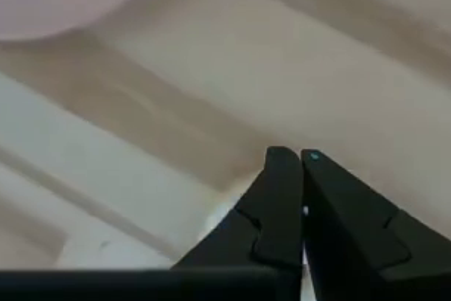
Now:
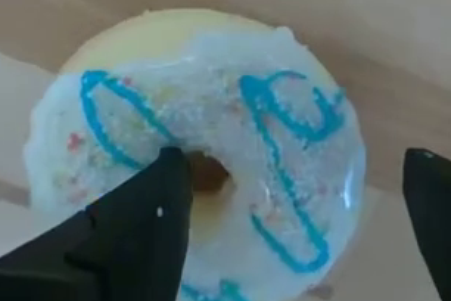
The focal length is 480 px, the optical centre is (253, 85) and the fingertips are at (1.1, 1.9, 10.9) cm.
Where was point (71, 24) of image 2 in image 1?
[227, 162]
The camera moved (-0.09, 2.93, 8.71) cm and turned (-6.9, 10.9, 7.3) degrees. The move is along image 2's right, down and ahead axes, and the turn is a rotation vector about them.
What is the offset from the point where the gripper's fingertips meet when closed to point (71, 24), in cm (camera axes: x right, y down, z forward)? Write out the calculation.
In image 1: (227, 162)
Lens distortion: small
Corrected for the turn = (227, 162) rotated by (6.9, -10.9, -7.3) degrees = (141, 113)
Disparity in y = 113 - 24 = 89 px
Pixels from centre = 113 - 85 = 28 px
Depth = (focal length * move down - pixels from centre * move ahead) / disparity = (480 * 2.93 - 28 * 8.71) / 89 = (1406.4 - 243.88) / 89 = 1162.52 / 89 = 13.1 cm
Right of the camera = (x - centre x) * depth / focal length = (71 - 253) * 13.1 / 480 = -5.0 cm
Down from the camera = (y - centre y) * depth / focal length = (24 - 85) * 13.1 / 480 = -1.7 cm
From the fingertips = (right, down, depth) - fingertips = (-5.0, -1.7, 13.1) - (1.1, 1.9, 10.9) = (-6.1, -3.6, 2.2) cm
Would the fingertips close on that exact spot? no
